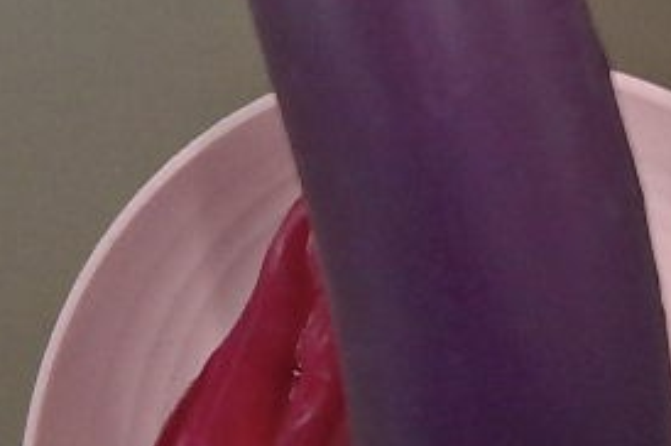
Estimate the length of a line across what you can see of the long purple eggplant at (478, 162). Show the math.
Real span ≈ 2.9 cm
Edges: (310, 200), (623, 131)
Span in pixels = √((623 - 310)² + (200 - 131)²) = 321 px
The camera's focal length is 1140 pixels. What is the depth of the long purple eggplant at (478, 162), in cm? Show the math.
Distance = focal length × real span / span in pixels = 1140 × 2.9 / 321 = 10.3 cm
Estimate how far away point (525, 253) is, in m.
0.094
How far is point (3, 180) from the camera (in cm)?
29.0
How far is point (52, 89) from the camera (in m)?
0.286
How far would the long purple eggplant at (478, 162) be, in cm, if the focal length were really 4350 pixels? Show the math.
Distance = focal length × real span / span in pixels = 4350 × 2.9 / 321 = 39.3 cm
